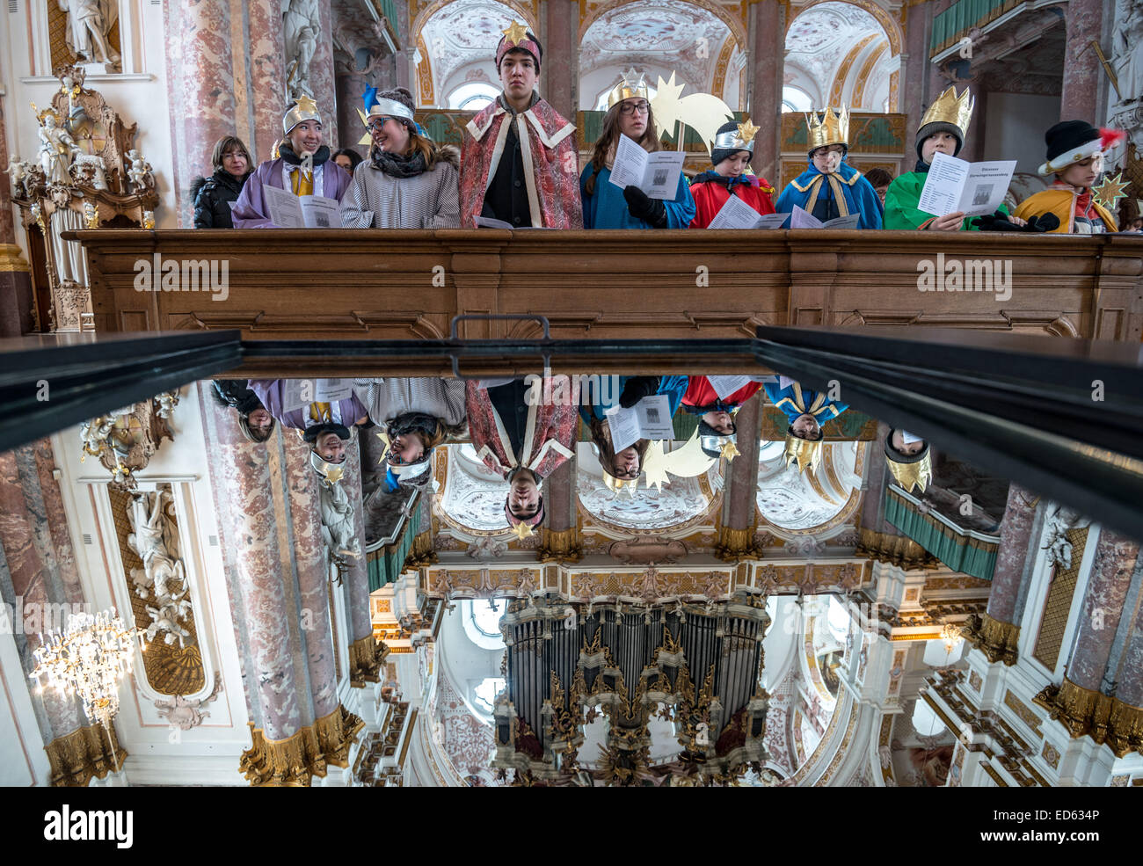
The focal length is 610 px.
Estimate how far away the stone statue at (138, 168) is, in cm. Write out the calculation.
Edge pixels: (135, 149), (144, 191)
Actual size ≈ 30.4 cm
Size in pixels = sqrt((144 - 135)^2 + (191 - 149)^2) = 43 px
Distance from the camera = focal length * actual size / size in pixels = 610 * 30.4 / 43 = 431.3 cm
